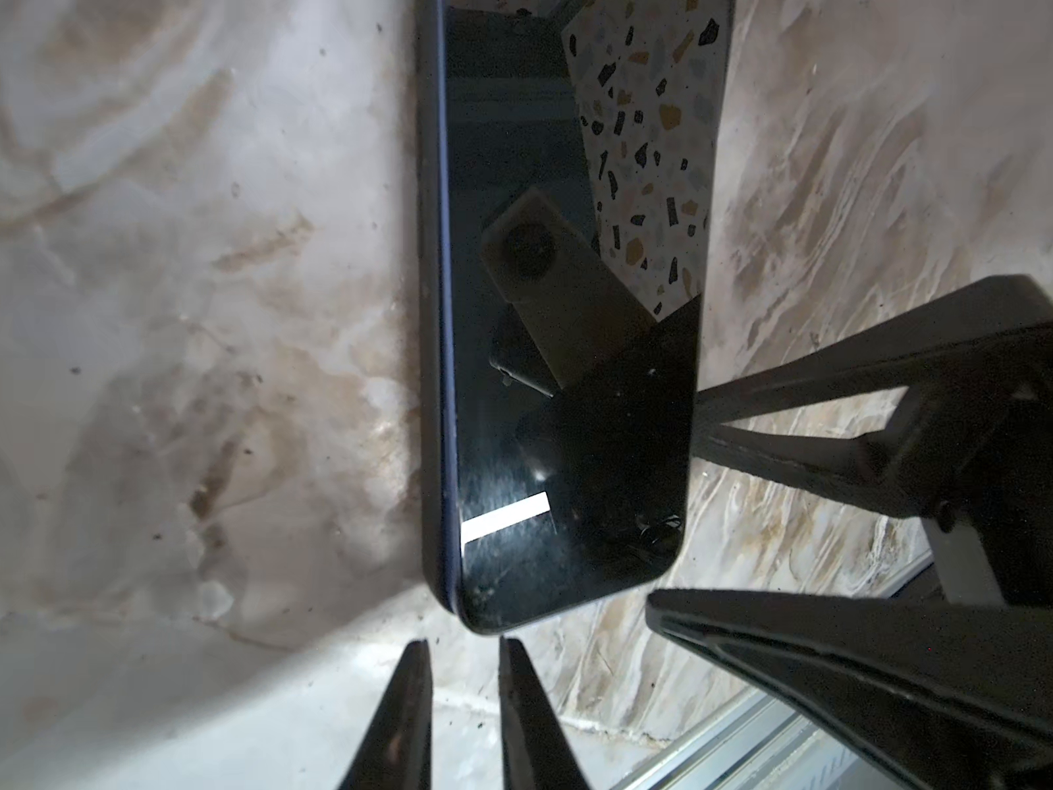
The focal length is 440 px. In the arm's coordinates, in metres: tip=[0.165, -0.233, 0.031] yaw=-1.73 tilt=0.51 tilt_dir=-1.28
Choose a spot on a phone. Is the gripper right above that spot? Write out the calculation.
Phone: pixel (571, 97)
Spot straight below the gripper: (420, 602)
Offset right in the image ~ 0.031 m
Offset up in the image ~ 0.109 m
Image right, in the arm's axes = (cos(yaw), sin(yaw)) = (cos(-1.73), sin(-1.73)) = (-0.159, -0.987)
Image up, in the arm's axes = (-sin(yaw), cos(yaw)) = (0.987, -0.159)
Move = offset right * image right + offset up * image up = 0.031 * (-0.159, -0.987) + 0.109 * (0.987, -0.159) = (0.103, -0.048) m
Target = tip + move = (0.165, -0.233) + (0.103, -0.048) = (0.268, -0.281) m
Length of the move = sqrt(0.103**2 + (-0.048)**2) = 0.114 m
Lined up (within 0.02 m)? 0.114 >= 0.02, so no
